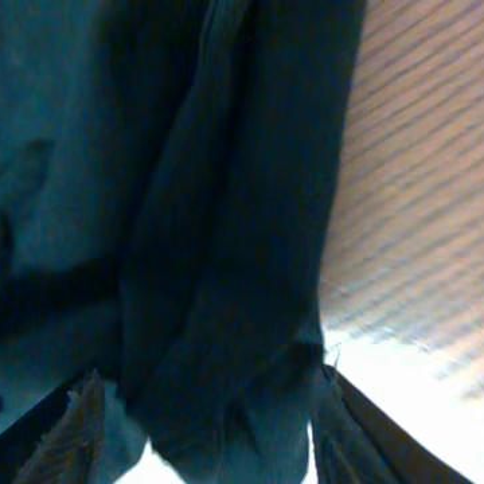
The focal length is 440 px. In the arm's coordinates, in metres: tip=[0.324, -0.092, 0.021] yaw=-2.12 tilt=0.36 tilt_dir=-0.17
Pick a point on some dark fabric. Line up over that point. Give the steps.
Dark fabric: at (61, 159)
Where the gripper would land: (217, 369)
Error right in the picture ~ -0.046 m
Error up in the picture ~ 0.054 m
Picture right, in the arm's axes = (cos(yaw), sin(yaw)) = (cos(-2.12), sin(-2.12)) = (-0.522, -0.853)
Picture up, in the arm's axes = (-sin(yaw), cos(yaw)) = (0.853, -0.522)
Move = error right * picture right + error up * picture up = -0.046 * (-0.522, -0.853) + 0.054 * (0.853, -0.522) = (0.070, 0.011) m
New position = tip + move = (0.324, -0.092) + (0.070, 0.011) = (0.394, -0.081) m
Length of the move = sqrt(0.070**2 + 0.011**2) = 0.071 m
Lined up already (within 0.02 m)? 0.071 >= 0.02, so no
